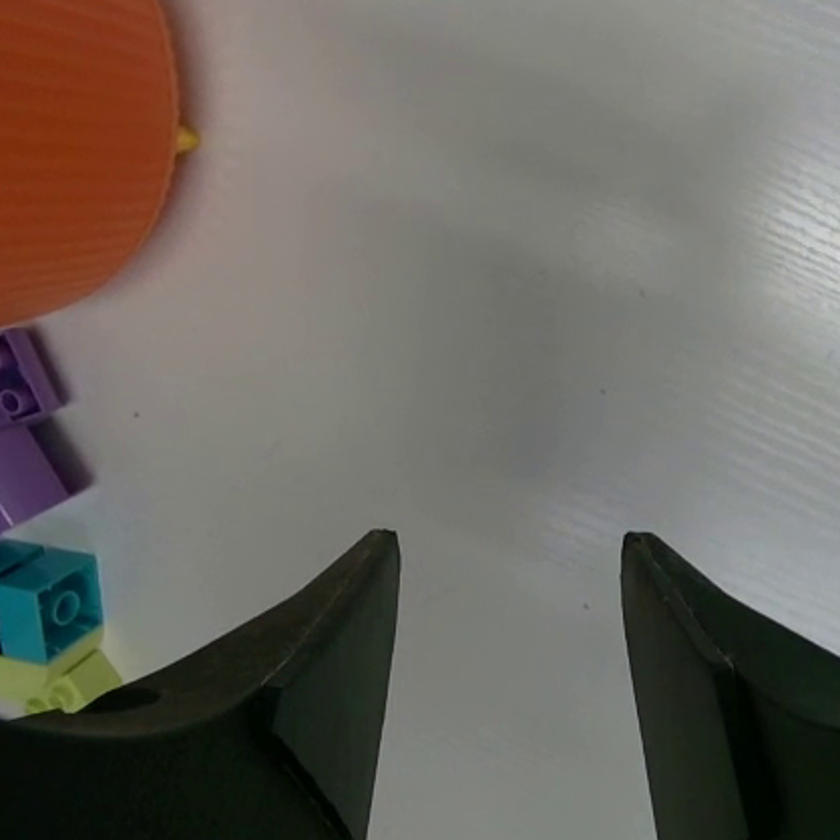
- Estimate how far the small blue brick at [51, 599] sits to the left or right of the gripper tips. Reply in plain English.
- Measured sideways from the fingers, the position of the small blue brick at [51, 599] is 6.9 inches to the left.
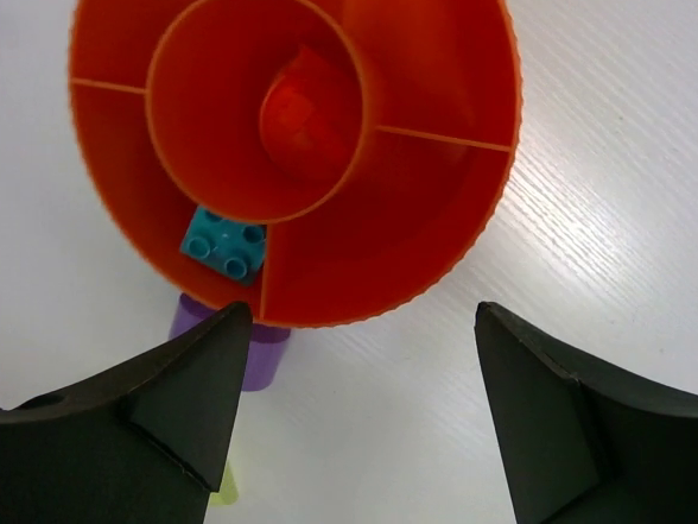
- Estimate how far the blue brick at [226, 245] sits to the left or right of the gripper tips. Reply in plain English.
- Measured sideways from the fingers, the position of the blue brick at [226, 245] is 2.1 inches to the left.
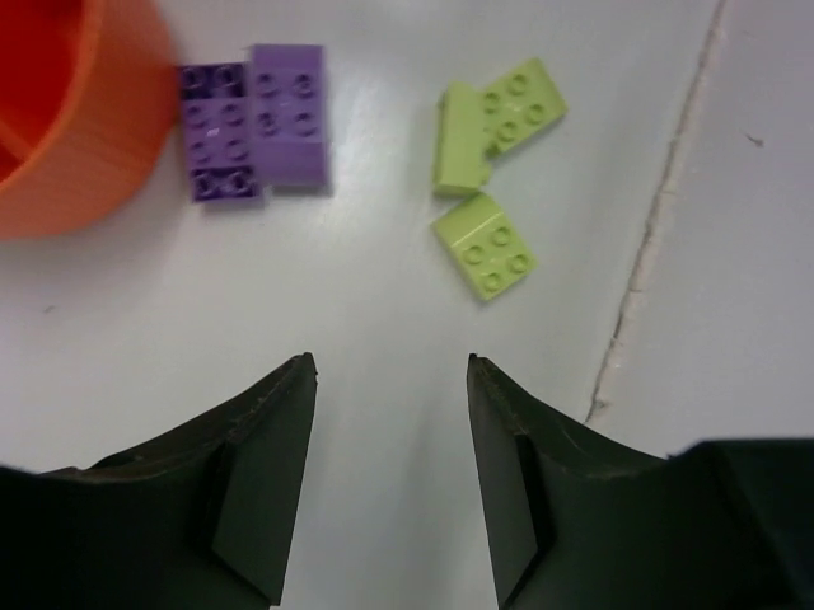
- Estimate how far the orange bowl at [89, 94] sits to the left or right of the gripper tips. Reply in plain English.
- Measured sideways from the fingers, the position of the orange bowl at [89, 94] is 3.8 inches to the left.
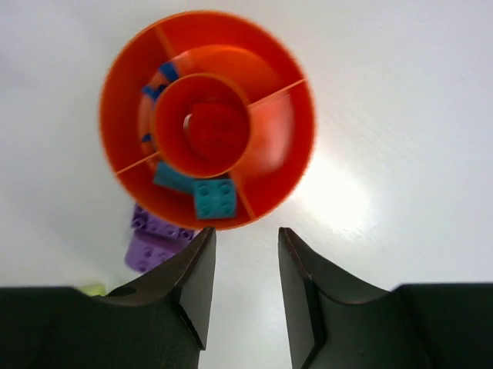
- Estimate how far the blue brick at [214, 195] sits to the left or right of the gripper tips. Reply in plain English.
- Measured sideways from the fingers, the position of the blue brick at [214, 195] is 1.0 inches to the left.
